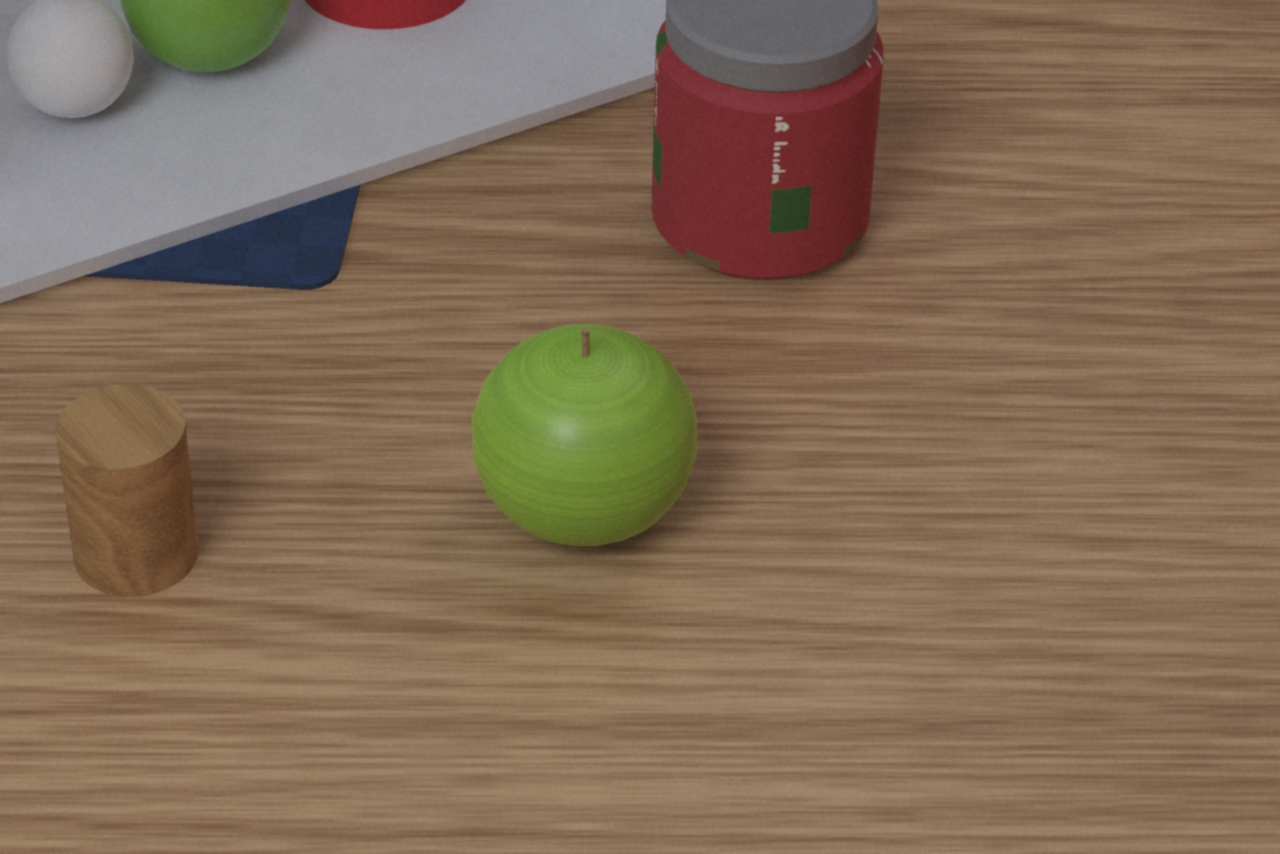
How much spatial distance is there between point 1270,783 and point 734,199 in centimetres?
28.1

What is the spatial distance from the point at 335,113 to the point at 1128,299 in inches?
11.79

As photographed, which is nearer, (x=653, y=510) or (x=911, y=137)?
(x=653, y=510)

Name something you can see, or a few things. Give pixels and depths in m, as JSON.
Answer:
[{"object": "jar", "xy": [765, 132], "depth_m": 1.035}]

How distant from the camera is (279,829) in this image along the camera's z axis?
2.918ft

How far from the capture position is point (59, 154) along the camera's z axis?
1.117 meters

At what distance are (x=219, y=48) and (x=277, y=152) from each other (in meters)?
0.046

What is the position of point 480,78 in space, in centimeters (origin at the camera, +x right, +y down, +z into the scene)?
(-6.0, -13.1, 115.9)

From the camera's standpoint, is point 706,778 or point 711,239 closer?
point 706,778

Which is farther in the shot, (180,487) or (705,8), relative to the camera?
(705,8)

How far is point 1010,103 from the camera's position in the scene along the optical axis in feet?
3.833

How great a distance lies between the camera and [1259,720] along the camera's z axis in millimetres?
929

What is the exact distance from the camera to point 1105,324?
107.0 cm

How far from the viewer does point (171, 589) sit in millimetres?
963

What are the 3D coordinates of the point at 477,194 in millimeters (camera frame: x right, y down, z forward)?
(-59, -85, 1119)

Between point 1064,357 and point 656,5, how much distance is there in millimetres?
244

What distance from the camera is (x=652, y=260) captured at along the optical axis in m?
1.092

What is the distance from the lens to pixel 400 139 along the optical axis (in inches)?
44.43
